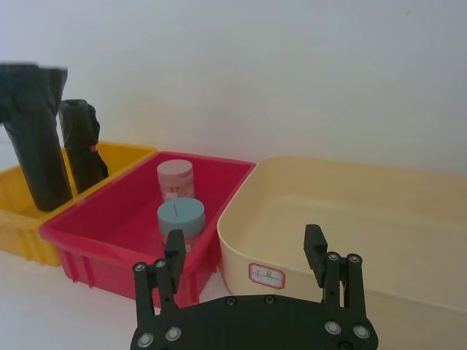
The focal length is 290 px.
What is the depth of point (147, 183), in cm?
45.5
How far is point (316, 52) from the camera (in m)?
0.422
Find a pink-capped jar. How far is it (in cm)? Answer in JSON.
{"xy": [176, 178], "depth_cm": 38.6}
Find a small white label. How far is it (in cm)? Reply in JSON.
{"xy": [263, 275], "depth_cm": 24.5}
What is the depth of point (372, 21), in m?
0.382
